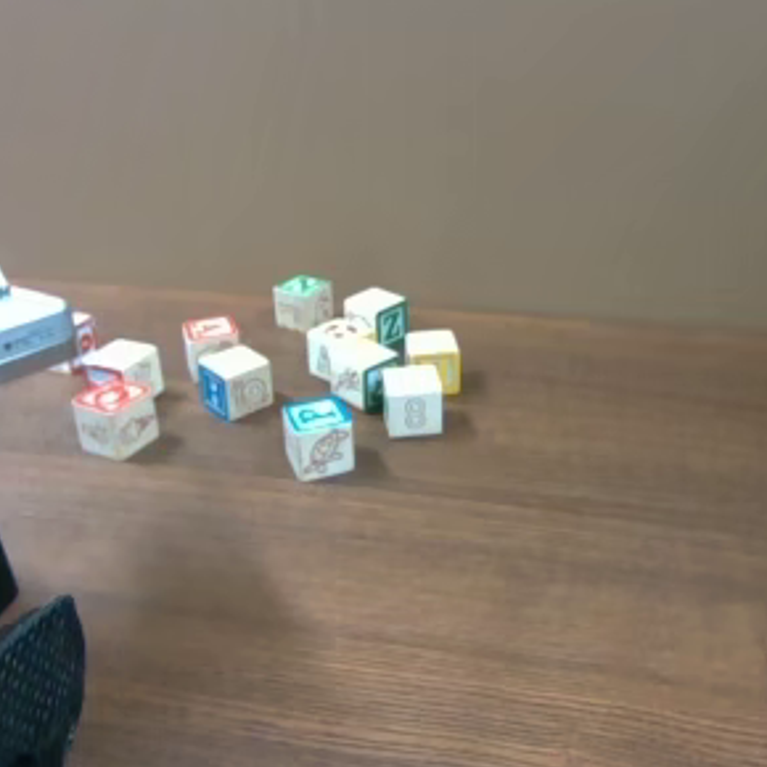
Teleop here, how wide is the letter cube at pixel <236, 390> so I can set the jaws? approx. 0.038 meters
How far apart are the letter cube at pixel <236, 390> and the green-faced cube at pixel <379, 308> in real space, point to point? approx. 0.112 meters
